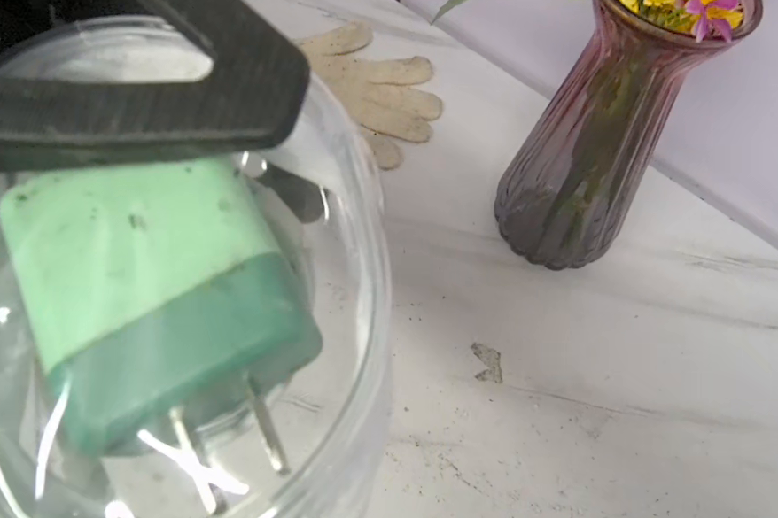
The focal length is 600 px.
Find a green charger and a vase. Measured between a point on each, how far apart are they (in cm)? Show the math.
Green charger: pixel (163, 294), depth: about 9.3 cm
Vase: pixel (577, 168), depth: about 43.0 cm
Gap in the image plane: about 20.4 cm
Depth gap = 43.0 - 9.3 = 33.7 cm
Distance = sqrt(gap in the image plane^2 + depth gap^2) = sqrt(20.4^2 + 33.7^2) = 39.4 cm
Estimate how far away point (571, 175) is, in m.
0.44
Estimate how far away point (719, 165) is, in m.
0.56
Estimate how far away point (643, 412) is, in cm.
44.4
